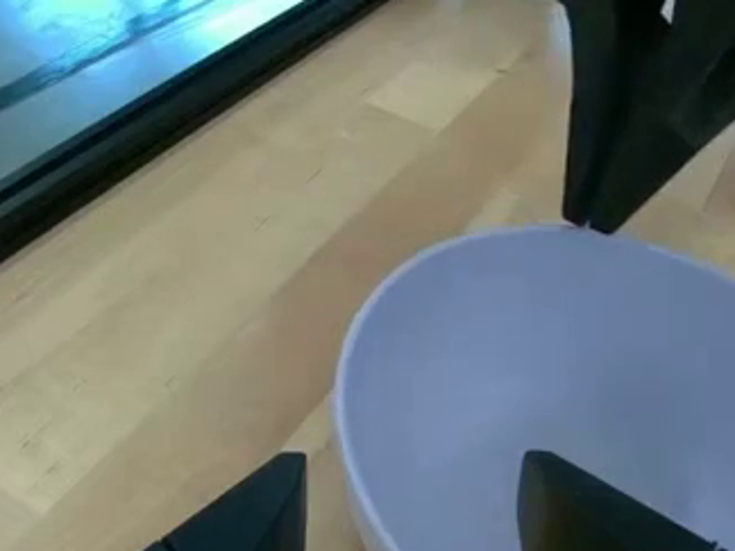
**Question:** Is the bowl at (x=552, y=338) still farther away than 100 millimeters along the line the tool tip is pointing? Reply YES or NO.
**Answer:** YES

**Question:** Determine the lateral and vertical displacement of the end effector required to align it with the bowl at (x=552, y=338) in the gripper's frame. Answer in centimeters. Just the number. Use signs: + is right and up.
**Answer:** (+6.5, -3.2)

